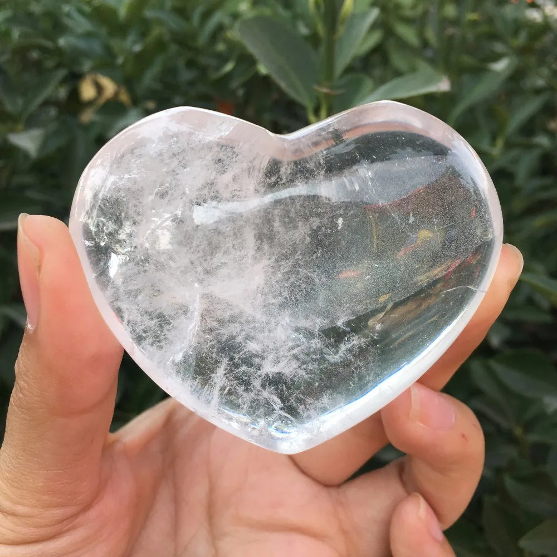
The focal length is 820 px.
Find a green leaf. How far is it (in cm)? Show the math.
Location: (282, 55)
Edges: (250, 18), (314, 100)
Size in the image = √((314 - 250)² + (100 - 18)²) = 104 px
True size ≈ 3.8 cm
Distance = focal length · true size / size in the image = 820 · 3.8 / 104 = 30.0 cm
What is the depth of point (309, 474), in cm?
31.3
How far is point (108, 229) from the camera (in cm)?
23.9
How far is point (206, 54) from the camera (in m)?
0.370
